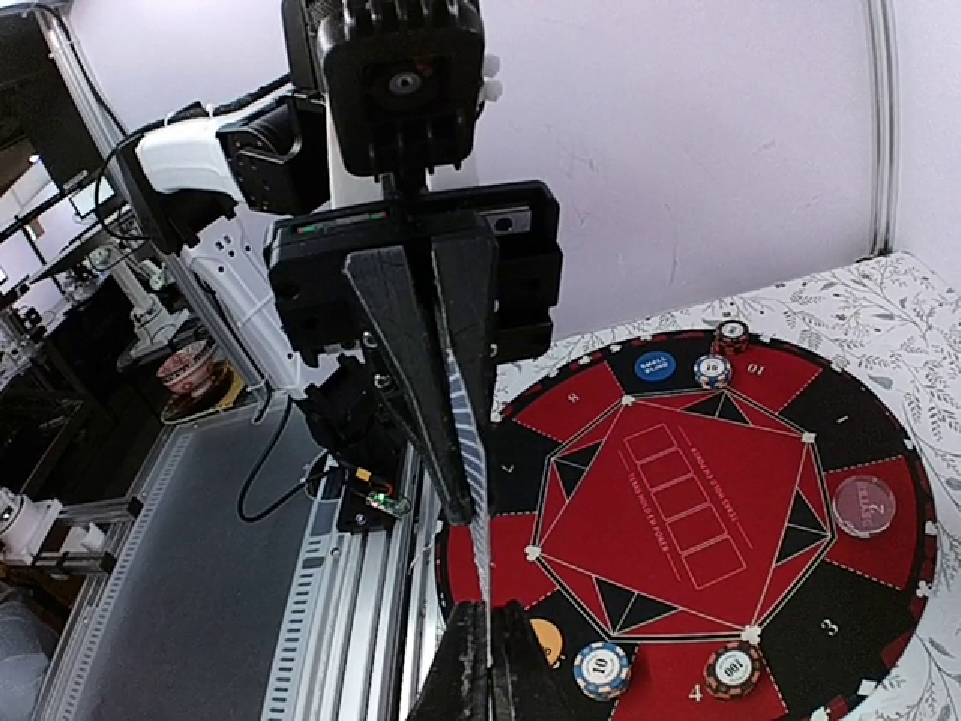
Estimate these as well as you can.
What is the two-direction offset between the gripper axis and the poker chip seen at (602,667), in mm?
86 mm right, then 248 mm down

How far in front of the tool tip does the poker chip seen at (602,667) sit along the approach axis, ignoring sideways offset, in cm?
12.8 cm

